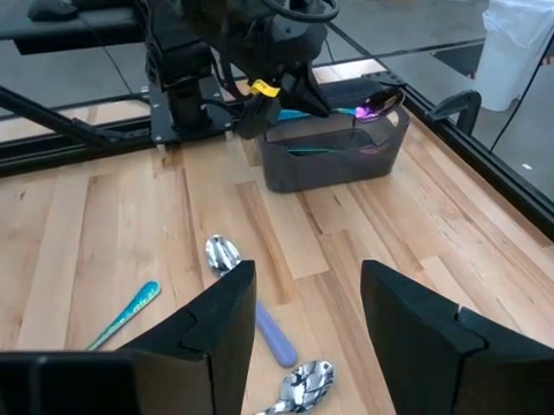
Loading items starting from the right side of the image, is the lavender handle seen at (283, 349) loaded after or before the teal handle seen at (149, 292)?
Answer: Before.
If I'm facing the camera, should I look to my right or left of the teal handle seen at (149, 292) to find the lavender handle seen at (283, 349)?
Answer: Left.
